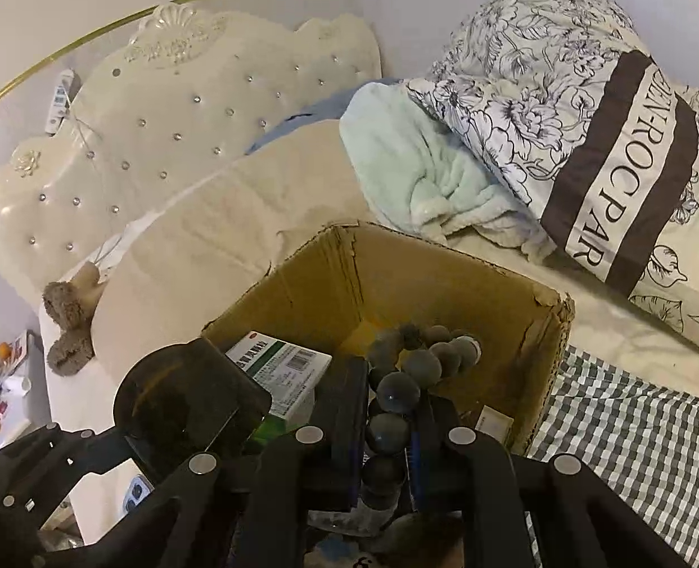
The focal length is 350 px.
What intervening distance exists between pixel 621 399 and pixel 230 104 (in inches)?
45.71

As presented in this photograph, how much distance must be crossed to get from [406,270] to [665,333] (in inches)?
14.33

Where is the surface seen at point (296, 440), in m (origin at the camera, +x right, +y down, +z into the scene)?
(-0.014, 0.038, 0.078)

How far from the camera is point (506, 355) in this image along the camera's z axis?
0.957ft

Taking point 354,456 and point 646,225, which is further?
point 646,225

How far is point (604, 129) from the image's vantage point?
267 mm

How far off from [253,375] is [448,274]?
17.4 centimetres

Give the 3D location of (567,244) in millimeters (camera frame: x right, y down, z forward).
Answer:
(239, -43, 327)

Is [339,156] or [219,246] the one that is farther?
[339,156]

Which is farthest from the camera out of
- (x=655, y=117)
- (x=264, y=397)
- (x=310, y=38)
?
(x=310, y=38)

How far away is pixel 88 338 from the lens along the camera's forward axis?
0.455 metres

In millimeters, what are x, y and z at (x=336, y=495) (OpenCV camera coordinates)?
(-4, 46, 66)

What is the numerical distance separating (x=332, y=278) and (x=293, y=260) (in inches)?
2.15

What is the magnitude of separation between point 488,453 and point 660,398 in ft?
1.162

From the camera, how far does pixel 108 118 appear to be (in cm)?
70.9

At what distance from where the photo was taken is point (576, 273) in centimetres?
42.2

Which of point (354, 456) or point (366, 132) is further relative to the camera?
point (366, 132)

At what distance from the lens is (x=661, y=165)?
0.756 feet

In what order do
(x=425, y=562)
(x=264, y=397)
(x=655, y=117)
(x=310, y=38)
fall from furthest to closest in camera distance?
(x=310, y=38)
(x=655, y=117)
(x=425, y=562)
(x=264, y=397)

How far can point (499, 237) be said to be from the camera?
47.3cm

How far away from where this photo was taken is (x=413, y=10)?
1002 mm

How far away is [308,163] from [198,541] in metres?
0.525

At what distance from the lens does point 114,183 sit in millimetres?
779
